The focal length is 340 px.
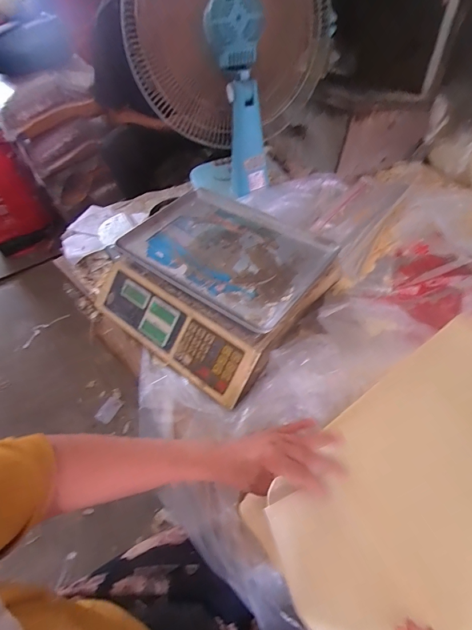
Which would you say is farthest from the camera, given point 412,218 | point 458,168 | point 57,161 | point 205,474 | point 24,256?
point 24,256

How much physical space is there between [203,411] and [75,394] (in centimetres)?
76.6

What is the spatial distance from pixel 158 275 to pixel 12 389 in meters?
0.885

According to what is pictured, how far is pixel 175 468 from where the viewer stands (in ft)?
1.314

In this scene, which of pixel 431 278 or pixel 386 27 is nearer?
pixel 431 278

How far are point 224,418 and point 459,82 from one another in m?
1.033

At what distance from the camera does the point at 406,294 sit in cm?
61.8

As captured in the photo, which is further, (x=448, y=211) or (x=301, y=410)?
(x=448, y=211)

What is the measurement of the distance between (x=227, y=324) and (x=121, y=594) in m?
0.364

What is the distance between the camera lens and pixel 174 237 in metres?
0.620

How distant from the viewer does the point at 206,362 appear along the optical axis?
0.516m

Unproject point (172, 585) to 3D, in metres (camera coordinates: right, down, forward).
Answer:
(-0.077, 0.330, 0.414)

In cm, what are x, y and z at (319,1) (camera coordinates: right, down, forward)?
(16.1, -60.4, 65.4)

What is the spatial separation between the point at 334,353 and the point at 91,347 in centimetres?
93.1

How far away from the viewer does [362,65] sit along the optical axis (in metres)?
1.220

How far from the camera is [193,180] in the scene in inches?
36.16

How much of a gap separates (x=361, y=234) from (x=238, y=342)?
382mm

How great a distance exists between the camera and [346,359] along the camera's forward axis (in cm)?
52.7

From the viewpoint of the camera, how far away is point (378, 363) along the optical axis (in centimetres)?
53.2

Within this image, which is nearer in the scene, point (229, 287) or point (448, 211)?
point (229, 287)

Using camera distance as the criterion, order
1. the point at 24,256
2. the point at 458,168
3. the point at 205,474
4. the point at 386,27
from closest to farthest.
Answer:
1. the point at 205,474
2. the point at 458,168
3. the point at 386,27
4. the point at 24,256

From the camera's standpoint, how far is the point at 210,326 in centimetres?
51.9

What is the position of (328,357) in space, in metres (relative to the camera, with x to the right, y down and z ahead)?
(0.136, 0.062, 0.501)
